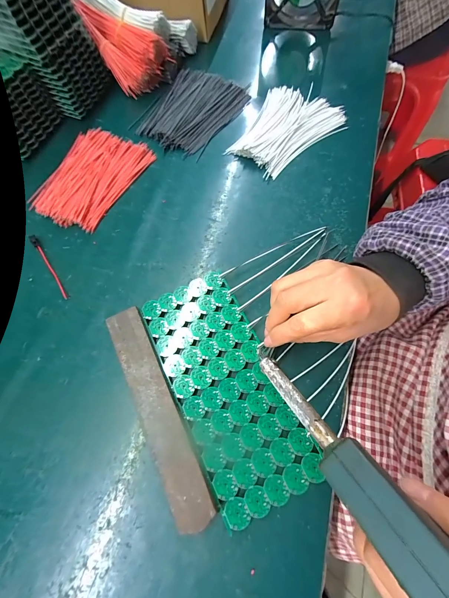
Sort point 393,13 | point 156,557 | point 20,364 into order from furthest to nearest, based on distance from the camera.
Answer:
point 393,13, point 20,364, point 156,557

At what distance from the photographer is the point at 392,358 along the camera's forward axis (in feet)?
0.986

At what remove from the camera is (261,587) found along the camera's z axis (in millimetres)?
201

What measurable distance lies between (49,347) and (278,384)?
0.794 ft

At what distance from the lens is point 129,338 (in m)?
0.261

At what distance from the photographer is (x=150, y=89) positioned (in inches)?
16.81

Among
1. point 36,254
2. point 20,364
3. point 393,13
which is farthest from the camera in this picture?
point 393,13

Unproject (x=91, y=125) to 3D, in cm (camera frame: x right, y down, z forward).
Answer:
(-21.6, -28.2, 41.8)

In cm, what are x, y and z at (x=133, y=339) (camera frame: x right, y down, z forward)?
(-9.2, 4.1, 26.0)

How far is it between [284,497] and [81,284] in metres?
0.298

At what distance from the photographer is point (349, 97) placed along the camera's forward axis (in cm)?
39.0

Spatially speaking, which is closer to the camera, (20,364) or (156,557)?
(156,557)

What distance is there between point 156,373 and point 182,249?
14.9cm

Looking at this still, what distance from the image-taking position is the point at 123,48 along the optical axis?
388mm

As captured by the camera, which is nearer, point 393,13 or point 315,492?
point 315,492

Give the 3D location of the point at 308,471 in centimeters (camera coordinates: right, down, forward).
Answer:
(7.1, 14.7, 22.0)

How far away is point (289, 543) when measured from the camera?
0.686ft

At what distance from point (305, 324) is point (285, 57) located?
570mm

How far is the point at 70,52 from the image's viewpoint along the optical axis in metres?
0.366

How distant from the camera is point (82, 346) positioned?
276 millimetres

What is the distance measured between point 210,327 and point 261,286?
75mm

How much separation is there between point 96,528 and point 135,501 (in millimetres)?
36

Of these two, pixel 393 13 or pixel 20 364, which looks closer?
pixel 20 364
